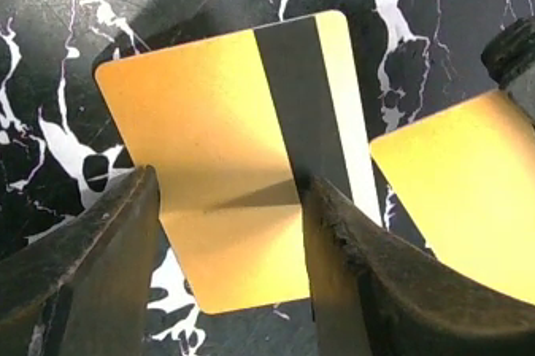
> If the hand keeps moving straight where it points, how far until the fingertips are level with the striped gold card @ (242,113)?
approximately 0.5 cm
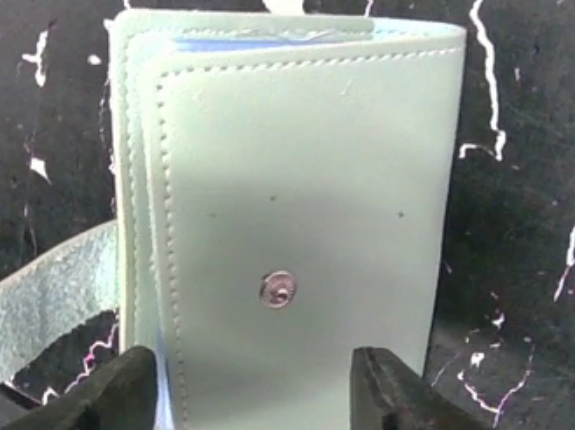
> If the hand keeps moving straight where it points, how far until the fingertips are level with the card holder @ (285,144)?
approximately 2.3 cm
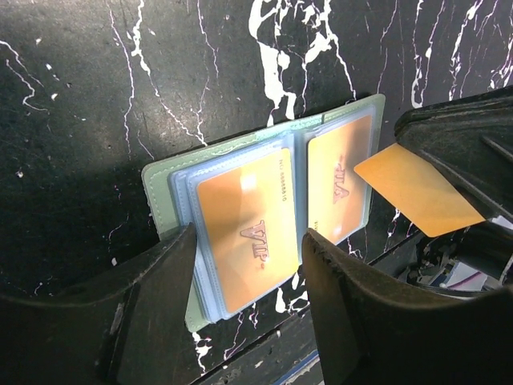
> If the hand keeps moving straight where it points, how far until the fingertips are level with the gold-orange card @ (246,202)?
approximately 1.9 cm
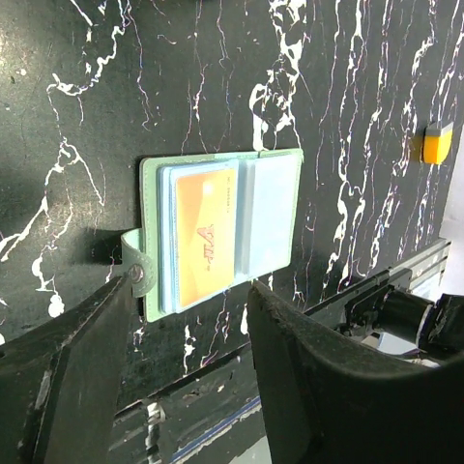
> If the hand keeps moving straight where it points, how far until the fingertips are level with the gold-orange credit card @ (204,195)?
approximately 9.3 cm
